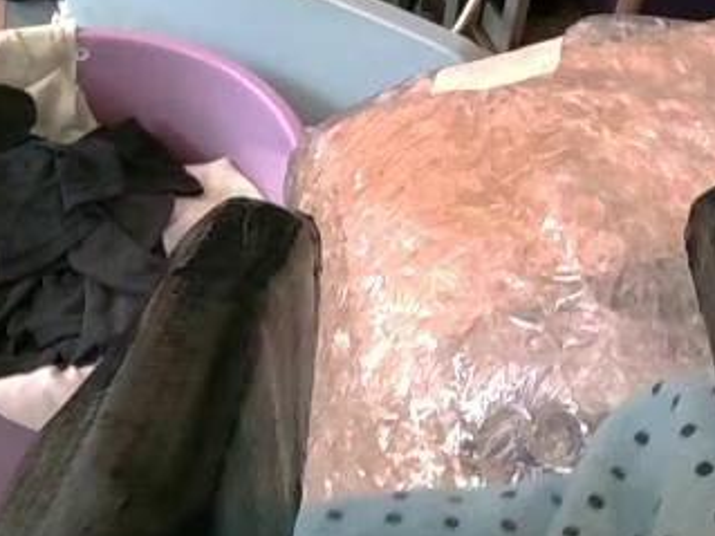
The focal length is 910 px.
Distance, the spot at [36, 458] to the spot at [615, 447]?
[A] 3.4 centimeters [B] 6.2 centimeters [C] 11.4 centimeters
[B] 6.2 centimeters
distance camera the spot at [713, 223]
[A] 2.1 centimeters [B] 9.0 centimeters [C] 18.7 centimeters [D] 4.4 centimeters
[B] 9.0 centimeters
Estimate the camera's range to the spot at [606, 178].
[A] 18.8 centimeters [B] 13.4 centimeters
[A] 18.8 centimeters
